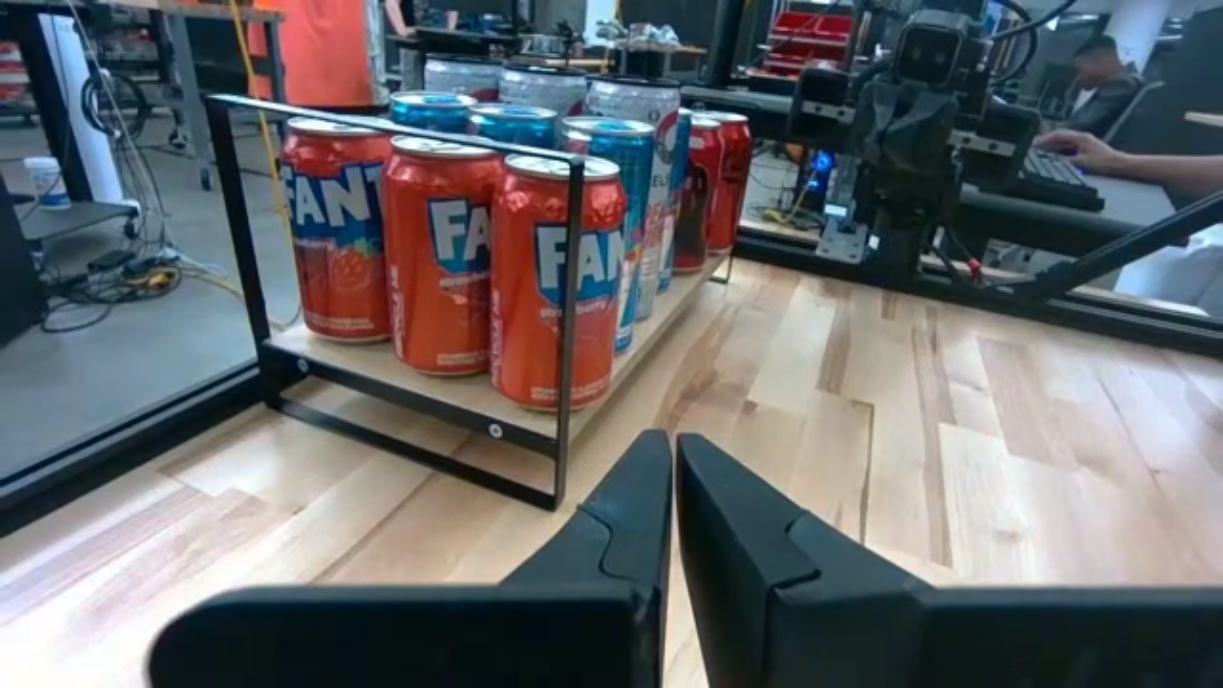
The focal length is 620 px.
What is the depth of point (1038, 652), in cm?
3.5
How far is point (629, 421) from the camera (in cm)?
40.3
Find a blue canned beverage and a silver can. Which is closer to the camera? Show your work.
Blue canned beverage: at (430, 111), depth ~ 35.3 cm
Silver can: at (465, 75), depth ~ 39.3 cm
Depths: 35.3 < 39.3
Closer to the camera: blue canned beverage
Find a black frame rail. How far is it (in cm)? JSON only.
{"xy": [287, 365], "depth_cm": 36.3}
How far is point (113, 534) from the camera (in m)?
0.281
